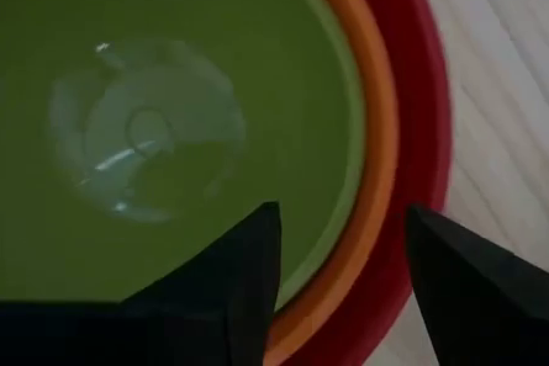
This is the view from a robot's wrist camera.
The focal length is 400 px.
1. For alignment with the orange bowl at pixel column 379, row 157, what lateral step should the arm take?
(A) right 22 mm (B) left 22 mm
A
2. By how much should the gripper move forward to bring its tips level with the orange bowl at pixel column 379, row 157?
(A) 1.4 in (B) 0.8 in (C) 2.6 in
C
